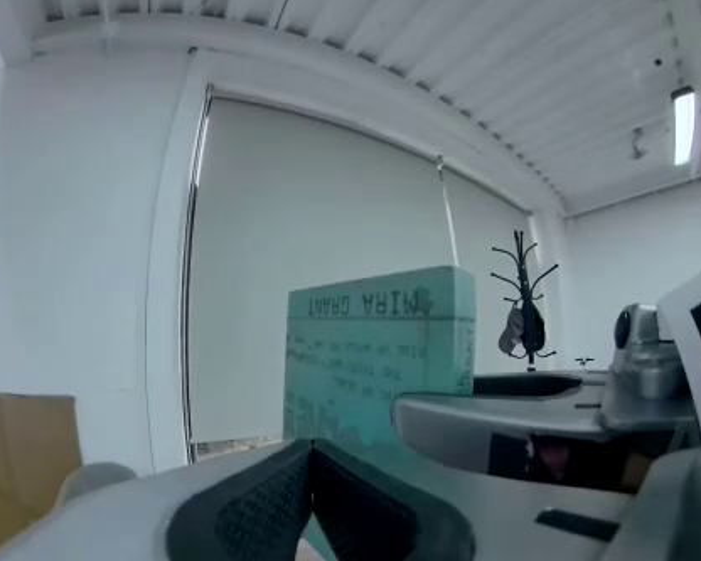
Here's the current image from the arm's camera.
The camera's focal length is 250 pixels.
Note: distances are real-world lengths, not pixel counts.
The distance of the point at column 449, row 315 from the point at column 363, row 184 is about 1.58 metres.
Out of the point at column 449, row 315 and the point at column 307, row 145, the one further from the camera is the point at column 307, row 145.
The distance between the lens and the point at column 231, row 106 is 1.26 metres.
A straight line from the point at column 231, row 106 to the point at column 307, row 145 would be 0.50 metres long.
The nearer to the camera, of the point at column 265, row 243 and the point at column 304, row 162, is the point at column 265, row 243.
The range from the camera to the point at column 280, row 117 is 1.40 metres.
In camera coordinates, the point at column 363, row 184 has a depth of 1.58 metres.
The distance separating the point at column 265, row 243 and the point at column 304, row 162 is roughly 0.56 metres.
